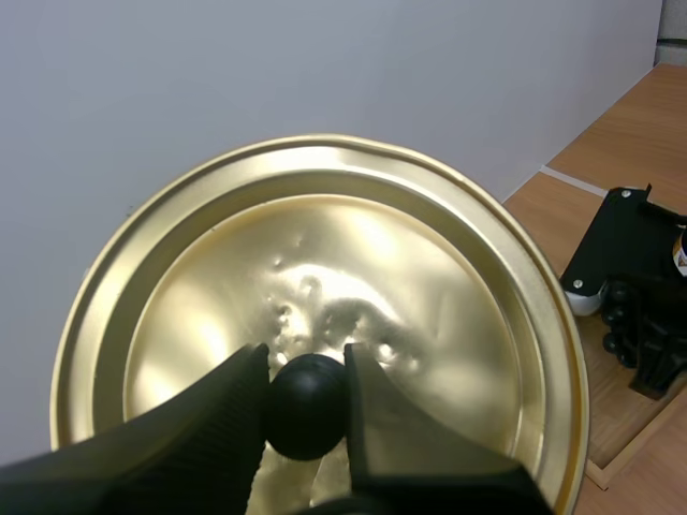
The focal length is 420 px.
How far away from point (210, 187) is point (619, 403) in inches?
16.87

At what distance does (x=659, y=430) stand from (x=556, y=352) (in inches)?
13.46

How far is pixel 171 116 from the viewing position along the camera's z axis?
314 millimetres

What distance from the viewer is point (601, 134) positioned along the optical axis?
0.612m

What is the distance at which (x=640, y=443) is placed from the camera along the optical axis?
36.0cm

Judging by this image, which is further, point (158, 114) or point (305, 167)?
point (158, 114)

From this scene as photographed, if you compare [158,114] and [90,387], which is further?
[158,114]

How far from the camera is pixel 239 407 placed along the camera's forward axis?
0.310 feet

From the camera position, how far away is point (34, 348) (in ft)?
1.129

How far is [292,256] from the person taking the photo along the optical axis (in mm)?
147

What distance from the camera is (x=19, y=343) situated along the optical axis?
1.100 feet

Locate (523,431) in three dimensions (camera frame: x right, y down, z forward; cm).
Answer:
(5.6, 5.7, 13.5)

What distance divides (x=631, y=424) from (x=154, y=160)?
18.76 inches

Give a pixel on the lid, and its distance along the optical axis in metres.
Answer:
[321,248], 0.147 metres

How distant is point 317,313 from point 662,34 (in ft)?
2.506

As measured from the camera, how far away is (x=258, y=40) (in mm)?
321

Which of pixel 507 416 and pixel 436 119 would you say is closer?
pixel 507 416

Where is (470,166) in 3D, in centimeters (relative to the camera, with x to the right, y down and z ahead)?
(15.3, -11.4, 53.2)
